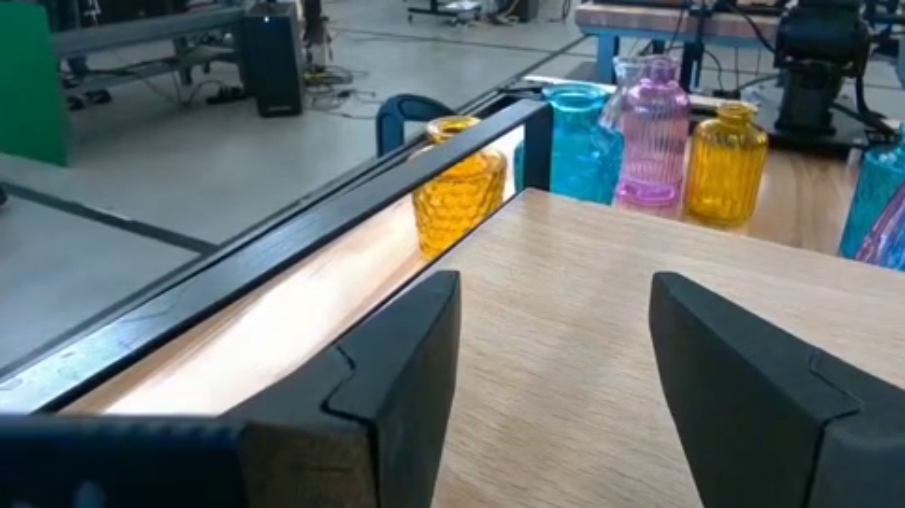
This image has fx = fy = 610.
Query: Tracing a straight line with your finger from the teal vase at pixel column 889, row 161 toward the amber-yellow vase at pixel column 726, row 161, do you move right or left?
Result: left
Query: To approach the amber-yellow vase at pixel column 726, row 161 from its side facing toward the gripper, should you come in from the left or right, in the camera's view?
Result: left
